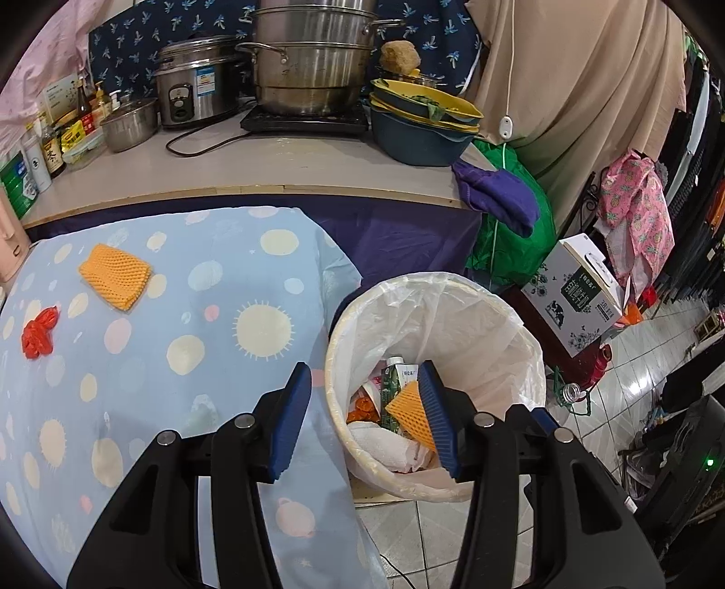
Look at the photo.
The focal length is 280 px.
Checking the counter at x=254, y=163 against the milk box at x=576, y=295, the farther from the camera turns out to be the milk box.
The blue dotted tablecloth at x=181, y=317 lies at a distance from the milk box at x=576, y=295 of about 839 millimeters.
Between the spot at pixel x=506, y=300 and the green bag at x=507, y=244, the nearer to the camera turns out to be the green bag at x=507, y=244.
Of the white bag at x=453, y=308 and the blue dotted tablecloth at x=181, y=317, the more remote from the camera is the white bag.
